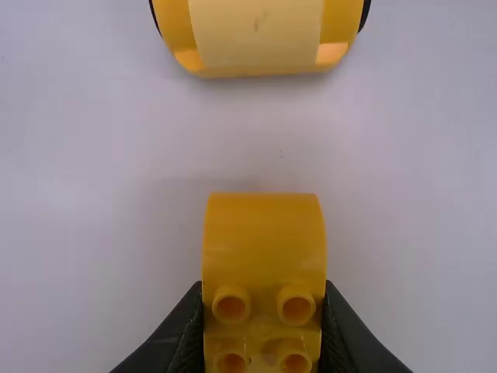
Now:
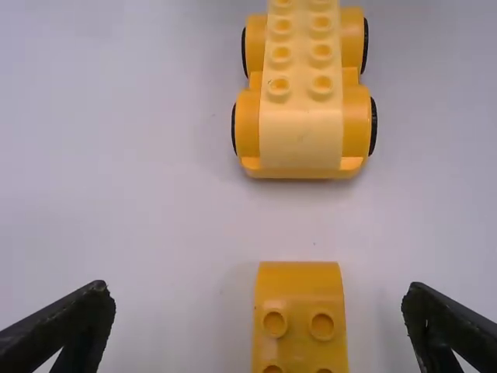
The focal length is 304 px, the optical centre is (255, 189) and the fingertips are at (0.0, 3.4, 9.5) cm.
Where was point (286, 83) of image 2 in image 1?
out of view
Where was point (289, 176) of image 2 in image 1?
[244, 72]
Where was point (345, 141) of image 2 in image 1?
[325, 18]
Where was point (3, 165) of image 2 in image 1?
out of view
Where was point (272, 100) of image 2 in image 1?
out of view
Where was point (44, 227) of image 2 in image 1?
out of view
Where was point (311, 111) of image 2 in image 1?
out of view
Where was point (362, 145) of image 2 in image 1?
[349, 26]
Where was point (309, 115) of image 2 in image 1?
out of view
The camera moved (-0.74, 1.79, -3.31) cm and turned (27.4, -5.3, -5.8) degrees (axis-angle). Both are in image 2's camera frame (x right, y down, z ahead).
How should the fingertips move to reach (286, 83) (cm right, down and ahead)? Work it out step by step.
Same point in image 1: out of view, so can't triangulate
Estimated depth ≈ 12.0 cm
Right of the camera = (x − centre x) × depth / focal length = (286 − 255) × 12.0 / 304 = 1.2 cm
Down from the camera = (y − centre y) × depth / focal length = (83 − 189) × 12.0 / 304 = -4.2 cm
From the fingertips = (right, down, depth) − fingertips = (1.2, -4.2, 12.0) − (0.0, 3.4, 9.5) = (1.2, -7.6, 2.5) cm
Would closing now pinch that exact spot? no
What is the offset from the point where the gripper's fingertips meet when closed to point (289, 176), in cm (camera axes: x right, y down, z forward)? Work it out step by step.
Same point in image 1: (244, 72)
Lens distortion: small
Corrected for the turn = (244, 72) rotated by (-27.4, 5.3, 5.8) degrees = (276, 224)
Parallax in y = 224 − 176 = 48 px
Pixels from centre = 224 − 189 = 35 px
Depth = (focal length × move down − pixels from centre × move ahead) / parallax = (304 × 1.79 − 35 × (-3.31)) / 48 = (544.16 − (-115.85)) / 48 = 660.01 / 48 = 13.8 cm
Right of the camera = (x − centre x) × depth / focal length = (289 − 255) × 13.8 / 304 = 1.5 cm
Down from the camera = (y − centre y) × depth / focal length = (176 − 189) × 13.8 / 304 = -0.6 cm
From the fingertips = (right, down, depth) − fingertips = (1.5, -0.6, 13.8) − (0.0, 3.4, 9.5) = (1.5, -4.0, 4.3) cm
Would closing now pinch that exact spot? no
